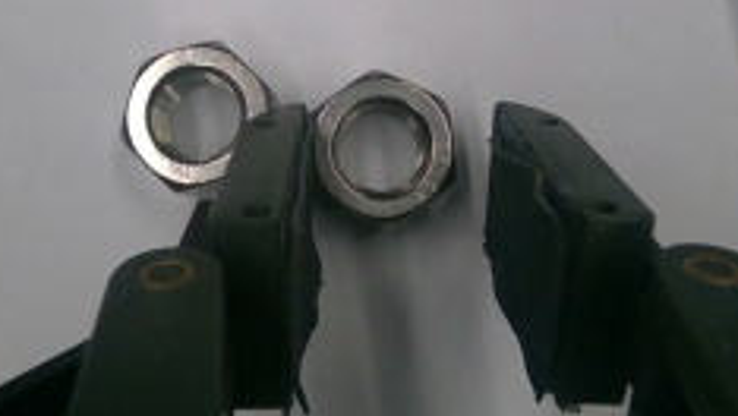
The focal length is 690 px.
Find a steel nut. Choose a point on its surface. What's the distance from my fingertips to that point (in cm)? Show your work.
Where the fingertips would meet: pixel (396, 156), depth ≈ 11.2 cm
Steel nut: pixel (380, 92), depth ≈ 9.1 cm
Forward = object depth − fingertip depth = 9.1 − 11.2 = -2.1 cm
Right of the fingertips ≈ -0.4 cm
Down from the fingertips ≈ -1.0 cm
Straight-line distance = √(forward² + right² + down²) = √((-2.1)² + (-0.4)² + (-1.0)²) = 2.4 cm
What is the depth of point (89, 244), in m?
0.11
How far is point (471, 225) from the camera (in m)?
0.11
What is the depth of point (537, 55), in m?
0.12
